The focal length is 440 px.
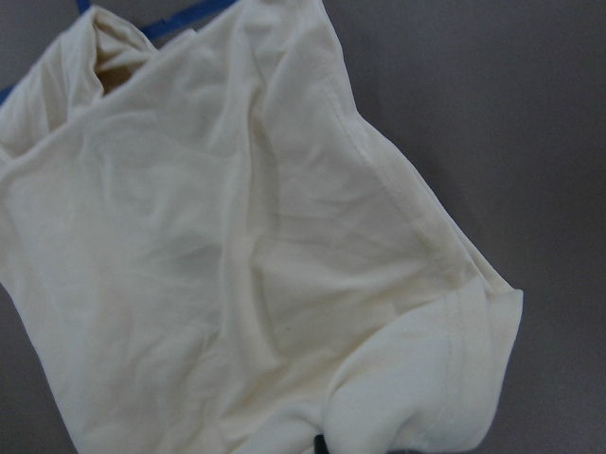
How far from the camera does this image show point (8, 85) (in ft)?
1.05

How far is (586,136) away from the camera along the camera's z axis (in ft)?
0.85

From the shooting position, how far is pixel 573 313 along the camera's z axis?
264 millimetres

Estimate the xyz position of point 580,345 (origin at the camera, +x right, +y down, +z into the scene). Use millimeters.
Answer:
(167, 73, 264)

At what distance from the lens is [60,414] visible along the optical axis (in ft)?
1.07

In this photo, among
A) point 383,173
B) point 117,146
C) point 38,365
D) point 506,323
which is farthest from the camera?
point 38,365

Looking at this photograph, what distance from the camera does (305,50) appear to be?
264 mm

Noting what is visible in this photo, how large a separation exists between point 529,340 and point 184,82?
27.0cm

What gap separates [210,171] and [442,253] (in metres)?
0.15

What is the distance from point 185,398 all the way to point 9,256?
161mm

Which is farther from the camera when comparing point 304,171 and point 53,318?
point 53,318

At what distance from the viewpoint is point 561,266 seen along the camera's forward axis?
264 mm

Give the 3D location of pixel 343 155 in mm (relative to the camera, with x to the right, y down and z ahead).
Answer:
(23, -41, 259)

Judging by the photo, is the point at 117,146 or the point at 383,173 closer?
the point at 383,173

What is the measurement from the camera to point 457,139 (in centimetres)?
27.1

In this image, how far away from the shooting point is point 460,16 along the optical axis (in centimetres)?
26.6

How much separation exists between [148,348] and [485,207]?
238mm

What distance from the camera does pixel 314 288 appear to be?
0.884 feet

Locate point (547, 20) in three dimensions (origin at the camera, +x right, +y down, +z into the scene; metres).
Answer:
(0.145, -0.122, 0.259)

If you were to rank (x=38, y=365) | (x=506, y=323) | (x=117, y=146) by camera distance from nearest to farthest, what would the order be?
(x=506, y=323) < (x=117, y=146) < (x=38, y=365)

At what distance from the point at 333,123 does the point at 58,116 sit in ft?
0.64

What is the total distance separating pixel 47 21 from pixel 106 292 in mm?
199

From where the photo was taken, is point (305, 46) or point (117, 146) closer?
point (305, 46)
